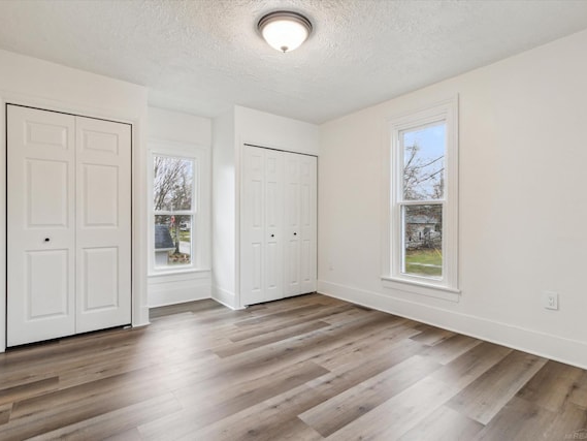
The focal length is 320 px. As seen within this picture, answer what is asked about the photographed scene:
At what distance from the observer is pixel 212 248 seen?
184 inches

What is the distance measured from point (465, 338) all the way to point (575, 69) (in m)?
2.50

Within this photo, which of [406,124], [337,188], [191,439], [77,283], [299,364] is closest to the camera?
[191,439]

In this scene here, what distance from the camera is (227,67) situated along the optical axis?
308cm

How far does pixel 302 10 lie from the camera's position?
222 cm

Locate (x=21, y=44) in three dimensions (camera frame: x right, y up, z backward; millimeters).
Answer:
(-2309, 1488, -2704)

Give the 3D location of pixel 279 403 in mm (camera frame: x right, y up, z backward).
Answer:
(-92, -1175, -2055)

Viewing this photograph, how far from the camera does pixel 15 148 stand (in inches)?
113

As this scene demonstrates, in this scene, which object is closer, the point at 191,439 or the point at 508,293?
the point at 191,439

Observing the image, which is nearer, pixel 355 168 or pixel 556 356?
pixel 556 356

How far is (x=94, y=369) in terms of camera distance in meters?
2.49

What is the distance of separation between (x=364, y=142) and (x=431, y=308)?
2237 millimetres

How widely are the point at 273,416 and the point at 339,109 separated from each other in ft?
12.0

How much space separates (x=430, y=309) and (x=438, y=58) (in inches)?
100

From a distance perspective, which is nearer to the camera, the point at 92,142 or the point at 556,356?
the point at 556,356

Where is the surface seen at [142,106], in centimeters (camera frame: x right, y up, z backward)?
(-165, 125, -350)

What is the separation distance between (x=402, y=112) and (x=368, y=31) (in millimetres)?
1510

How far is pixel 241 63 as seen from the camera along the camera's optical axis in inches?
118

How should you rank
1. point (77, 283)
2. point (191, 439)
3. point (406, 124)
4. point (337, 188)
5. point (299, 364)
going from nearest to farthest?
point (191, 439), point (299, 364), point (77, 283), point (406, 124), point (337, 188)

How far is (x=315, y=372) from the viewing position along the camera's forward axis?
97.3 inches

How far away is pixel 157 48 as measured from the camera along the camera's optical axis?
2.73 m

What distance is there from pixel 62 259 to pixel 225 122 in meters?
2.51

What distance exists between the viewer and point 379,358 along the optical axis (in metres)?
2.70
